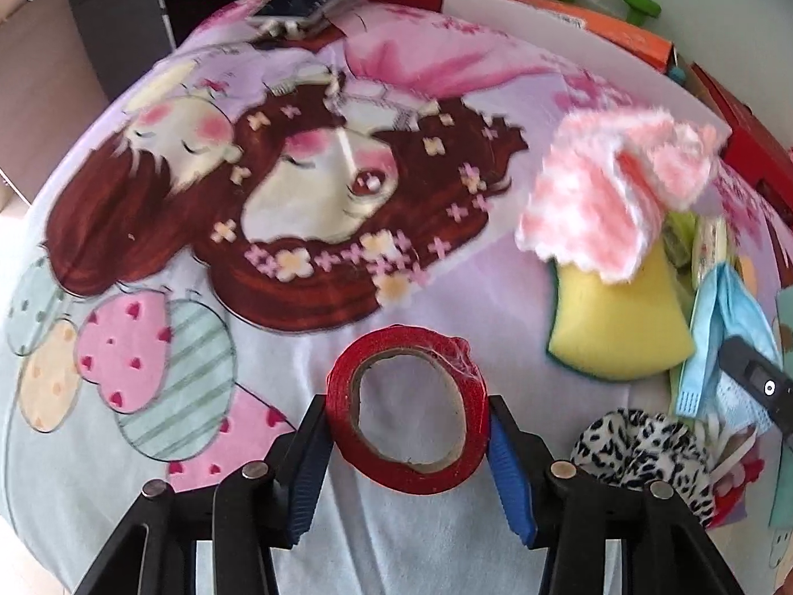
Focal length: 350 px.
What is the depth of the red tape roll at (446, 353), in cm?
11.4
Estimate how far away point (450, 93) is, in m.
0.21
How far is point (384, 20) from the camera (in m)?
0.26
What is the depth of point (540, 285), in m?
0.16
